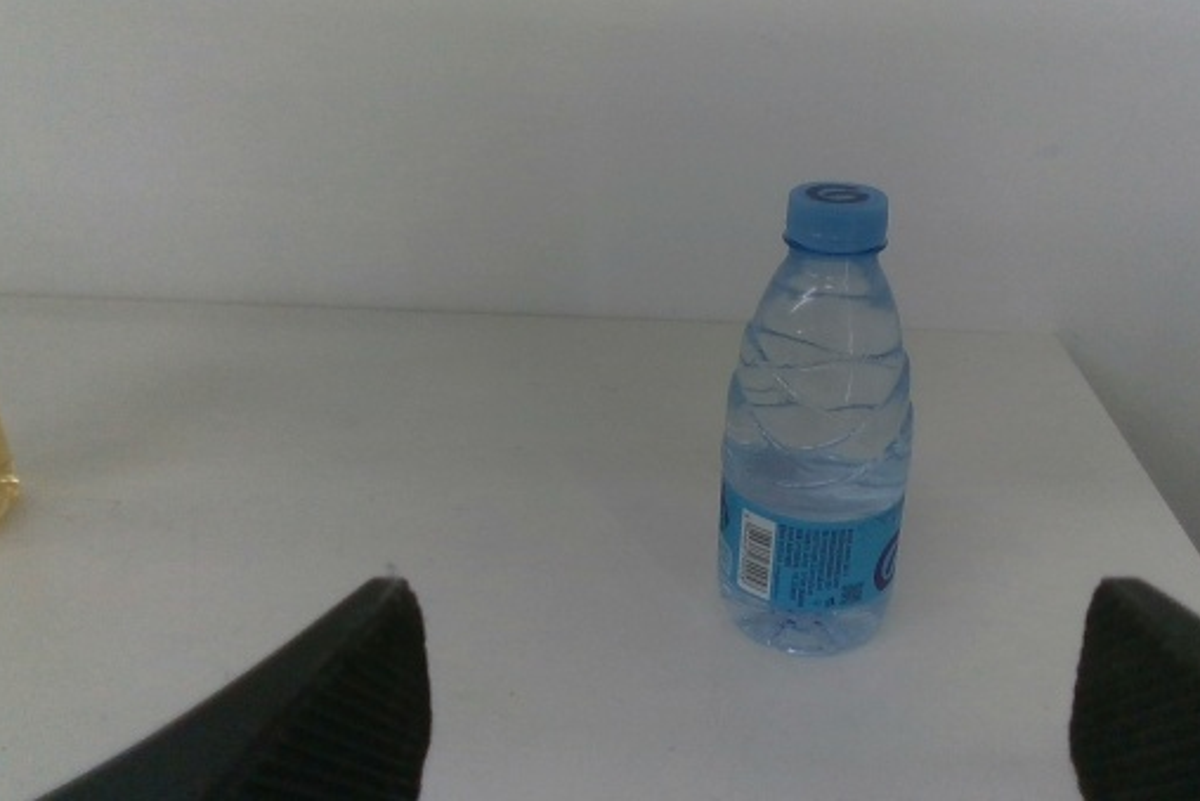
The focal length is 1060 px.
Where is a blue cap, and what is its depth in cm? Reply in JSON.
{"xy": [835, 211], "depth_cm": 32.6}
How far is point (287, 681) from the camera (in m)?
0.091
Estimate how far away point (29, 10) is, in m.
0.568
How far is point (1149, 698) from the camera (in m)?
0.101
